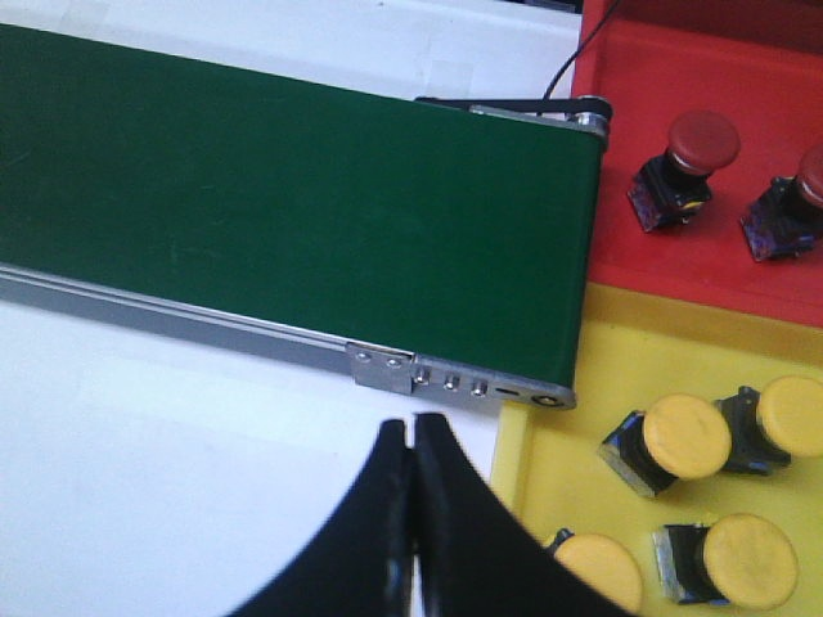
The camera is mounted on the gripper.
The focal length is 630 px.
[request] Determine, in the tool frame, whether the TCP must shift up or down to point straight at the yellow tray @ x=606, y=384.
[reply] Down
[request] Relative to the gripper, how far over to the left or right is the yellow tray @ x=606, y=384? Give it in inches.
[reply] Right 4.4 in
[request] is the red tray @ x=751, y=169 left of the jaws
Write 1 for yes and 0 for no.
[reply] 0
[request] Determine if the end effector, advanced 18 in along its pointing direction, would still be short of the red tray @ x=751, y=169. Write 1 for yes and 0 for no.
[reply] 0
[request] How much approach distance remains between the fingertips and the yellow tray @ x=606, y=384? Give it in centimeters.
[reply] 22.9 cm
